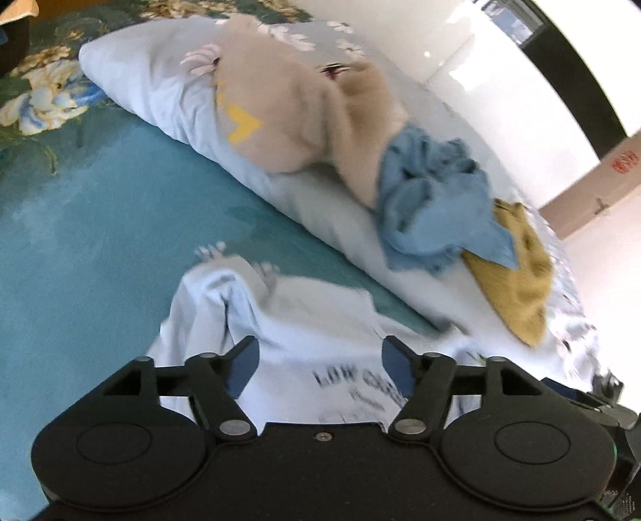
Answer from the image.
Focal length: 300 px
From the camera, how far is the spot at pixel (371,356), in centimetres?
Its depth is about 30.8 cm.

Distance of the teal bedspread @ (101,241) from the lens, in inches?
About 8.7 in from the camera.

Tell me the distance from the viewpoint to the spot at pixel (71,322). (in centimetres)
About 17.6 cm.

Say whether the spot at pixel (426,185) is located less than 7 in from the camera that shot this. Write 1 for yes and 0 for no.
0

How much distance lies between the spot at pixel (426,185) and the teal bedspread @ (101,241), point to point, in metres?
roughly 0.373 m

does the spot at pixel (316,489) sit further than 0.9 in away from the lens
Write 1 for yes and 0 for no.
1

